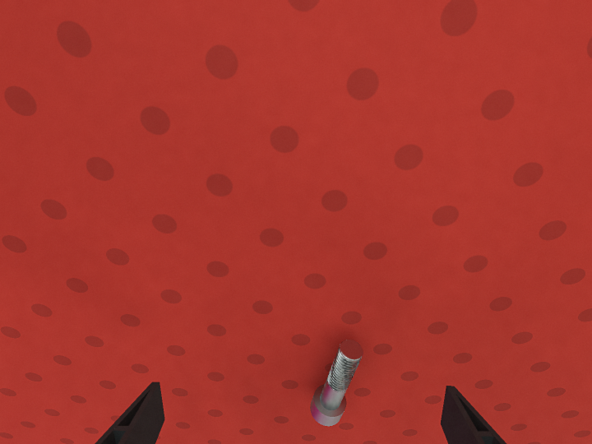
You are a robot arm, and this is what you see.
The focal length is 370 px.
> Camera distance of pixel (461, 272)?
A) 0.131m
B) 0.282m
A) 0.131m
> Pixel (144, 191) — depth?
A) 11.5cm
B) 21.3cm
A) 11.5cm
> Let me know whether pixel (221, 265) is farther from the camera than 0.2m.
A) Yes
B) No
B) No
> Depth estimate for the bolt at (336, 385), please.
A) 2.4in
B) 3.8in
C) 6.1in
C) 6.1in
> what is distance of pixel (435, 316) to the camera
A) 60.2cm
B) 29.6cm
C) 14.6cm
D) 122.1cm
C) 14.6cm
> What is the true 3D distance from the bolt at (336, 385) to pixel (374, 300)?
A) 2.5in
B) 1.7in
B) 1.7in
